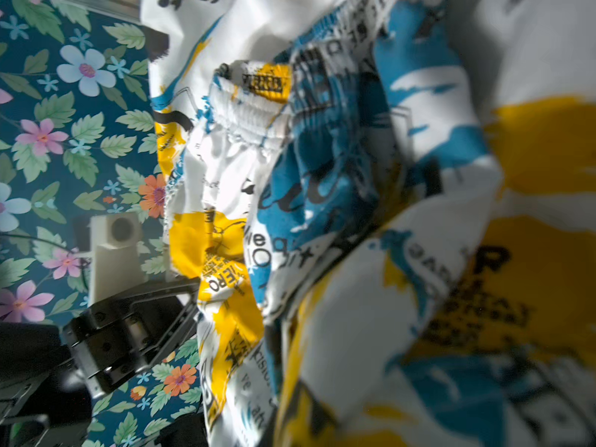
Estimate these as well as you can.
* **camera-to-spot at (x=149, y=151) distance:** 63.8 centimeters
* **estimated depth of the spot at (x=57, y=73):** 52.5 centimeters
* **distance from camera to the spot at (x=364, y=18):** 7.5 centimeters
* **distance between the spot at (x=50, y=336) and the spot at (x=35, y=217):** 43.9 centimeters
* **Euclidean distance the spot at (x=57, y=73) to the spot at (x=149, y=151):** 19.5 centimeters
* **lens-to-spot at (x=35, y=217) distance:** 55.1 centimeters
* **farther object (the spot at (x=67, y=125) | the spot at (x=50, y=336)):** the spot at (x=67, y=125)
